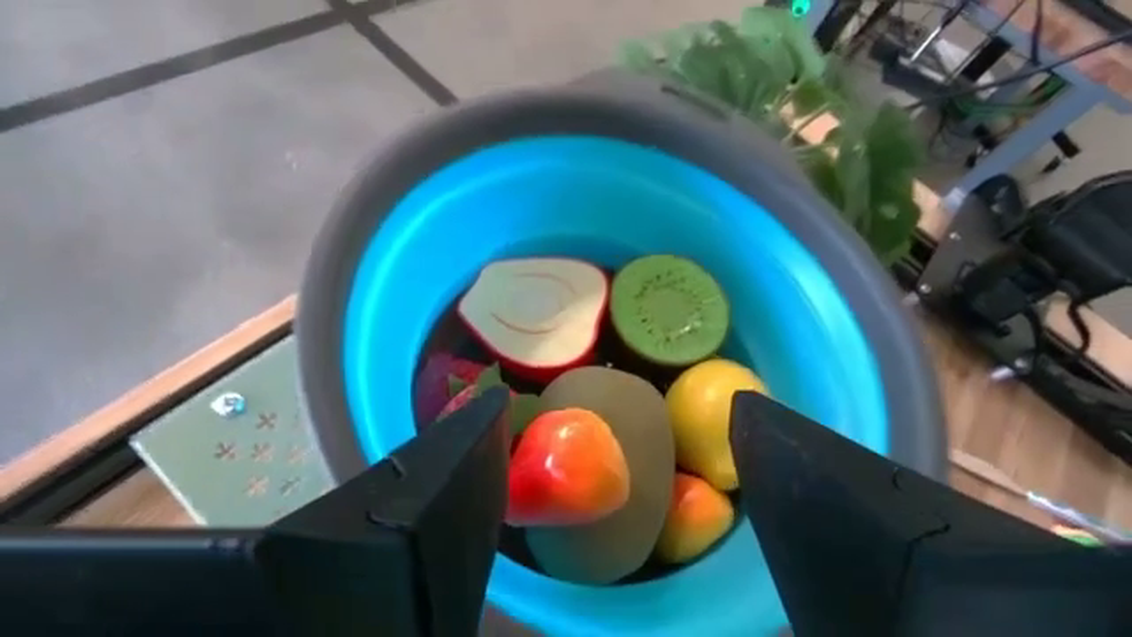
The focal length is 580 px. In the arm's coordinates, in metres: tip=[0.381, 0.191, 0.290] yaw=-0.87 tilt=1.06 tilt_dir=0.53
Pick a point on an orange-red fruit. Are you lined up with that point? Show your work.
Orange-red fruit: pixel (568, 471)
Where the gripper would land, going straight down: (551, 517)
Offset right in the picture: about 0.002 m
Offset up in the picture: about 0.009 m
Picture right, in the arm's axes = (cos(yaw), sin(yaw)) = (cos(-0.87), sin(-0.87)) = (0.645, -0.764)
Picture up, in the arm's axes = (-sin(yaw), cos(yaw)) = (0.764, 0.645)
Move = offset right * picture right + offset up * picture up = 0.002 * (0.645, -0.764) + 0.009 * (0.764, 0.645) = (0.008, 0.004) m
New position = tip + move = (0.381, 0.191) + (0.008, 0.004) = (0.389, 0.195) m
Distance to move = sqrt(0.008^2 + 0.004^2) = 0.009 m
Lined up (within 0.02 m)? 0.009 < 0.02, so yes
